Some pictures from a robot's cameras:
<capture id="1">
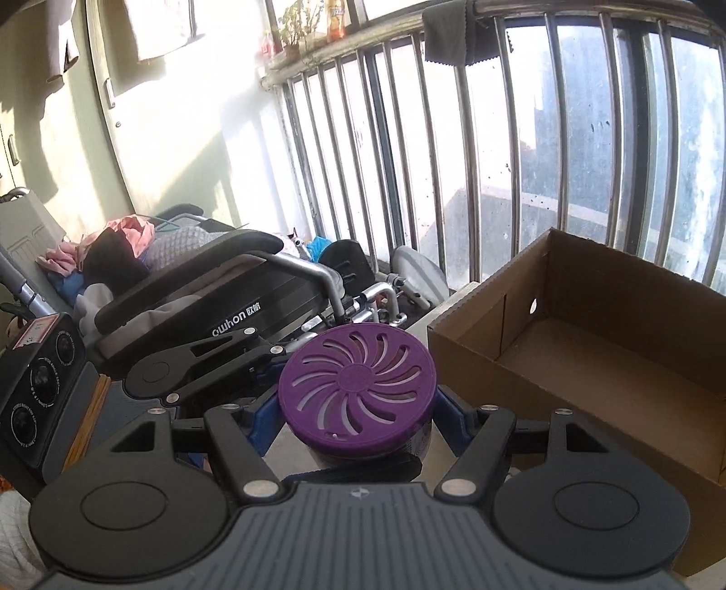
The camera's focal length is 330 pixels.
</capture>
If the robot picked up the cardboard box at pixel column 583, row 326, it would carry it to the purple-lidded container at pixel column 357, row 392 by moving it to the left in the frame.
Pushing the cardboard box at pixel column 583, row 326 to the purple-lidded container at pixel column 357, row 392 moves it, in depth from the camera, closer
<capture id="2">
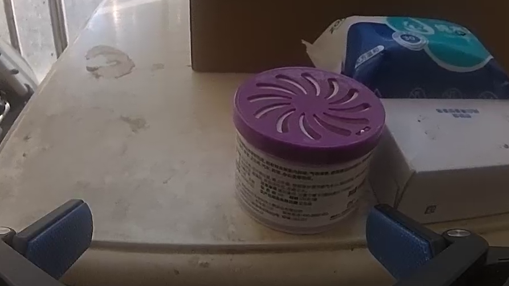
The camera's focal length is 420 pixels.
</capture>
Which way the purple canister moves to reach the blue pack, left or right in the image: right.
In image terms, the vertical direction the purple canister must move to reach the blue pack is up.
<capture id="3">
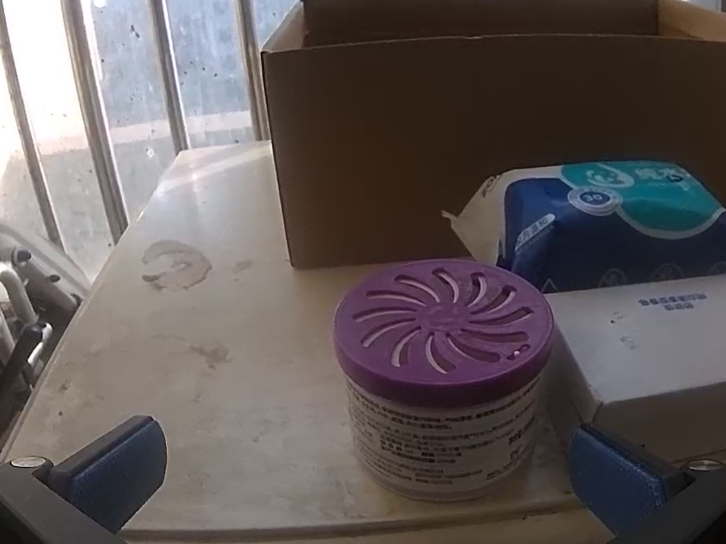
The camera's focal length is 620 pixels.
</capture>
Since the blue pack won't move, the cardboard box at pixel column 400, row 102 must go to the right in the image to meet it.
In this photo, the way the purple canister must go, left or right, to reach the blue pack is right.
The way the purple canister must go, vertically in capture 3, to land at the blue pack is up.
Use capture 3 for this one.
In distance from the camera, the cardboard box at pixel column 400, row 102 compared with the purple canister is farther.
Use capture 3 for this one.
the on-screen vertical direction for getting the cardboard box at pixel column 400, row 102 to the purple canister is down
